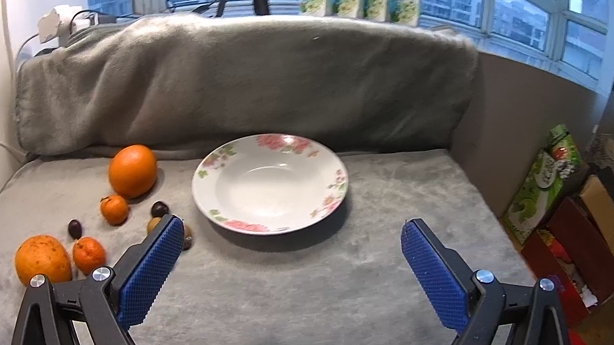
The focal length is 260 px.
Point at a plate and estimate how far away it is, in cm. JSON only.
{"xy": [268, 184], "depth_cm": 32.6}
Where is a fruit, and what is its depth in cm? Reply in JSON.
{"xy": [133, 166], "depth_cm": 27.9}
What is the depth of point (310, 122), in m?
0.368
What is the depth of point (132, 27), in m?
0.304
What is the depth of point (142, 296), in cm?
6.5
